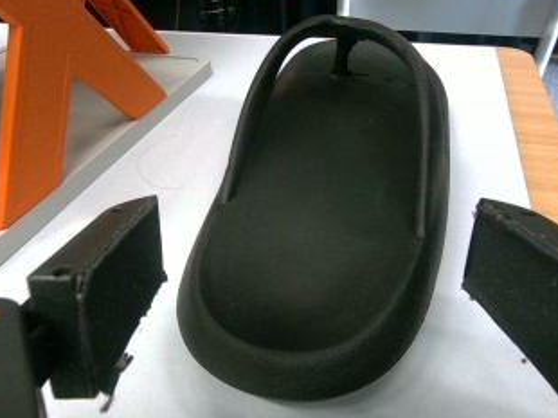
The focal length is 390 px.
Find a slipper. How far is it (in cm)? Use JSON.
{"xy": [310, 274], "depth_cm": 14.1}
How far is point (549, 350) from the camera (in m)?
0.073
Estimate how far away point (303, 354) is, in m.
0.112
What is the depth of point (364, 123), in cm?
22.2
